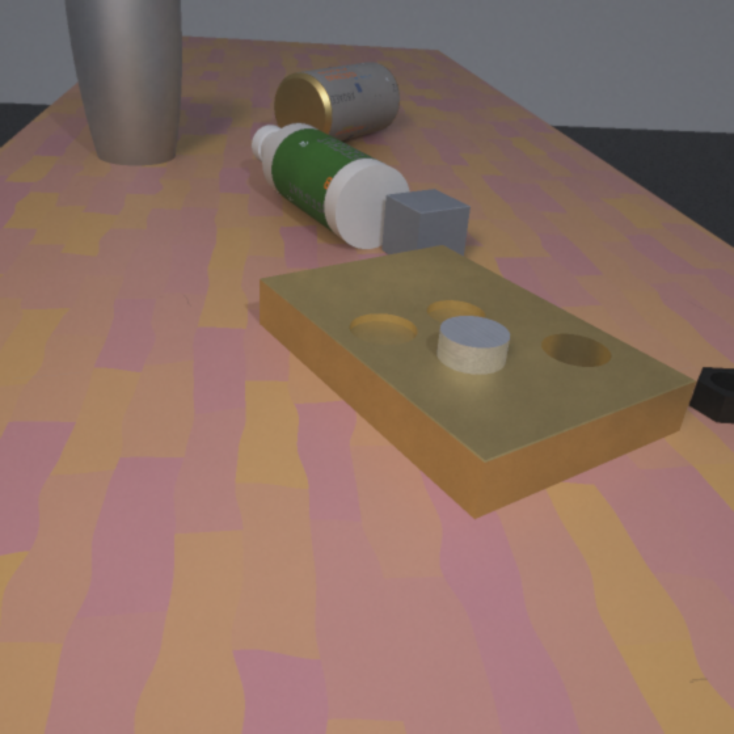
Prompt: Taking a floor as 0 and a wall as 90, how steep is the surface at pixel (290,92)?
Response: 90°.

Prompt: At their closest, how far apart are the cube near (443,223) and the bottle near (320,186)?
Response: 0.5 cm.

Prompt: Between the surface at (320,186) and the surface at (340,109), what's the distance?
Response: 22.9 cm.

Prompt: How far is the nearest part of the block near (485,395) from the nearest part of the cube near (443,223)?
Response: 2.2 cm.

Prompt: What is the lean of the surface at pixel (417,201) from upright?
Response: 89°.

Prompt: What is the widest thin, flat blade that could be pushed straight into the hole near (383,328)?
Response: 3.0 cm.

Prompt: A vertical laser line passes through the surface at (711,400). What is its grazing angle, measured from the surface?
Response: 0°.

